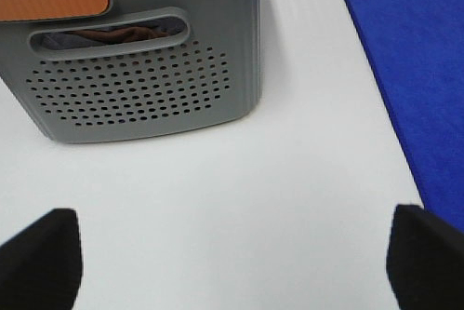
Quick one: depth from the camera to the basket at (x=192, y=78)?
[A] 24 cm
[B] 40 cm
[B]

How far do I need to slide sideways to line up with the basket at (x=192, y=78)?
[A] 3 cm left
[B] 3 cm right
[A]

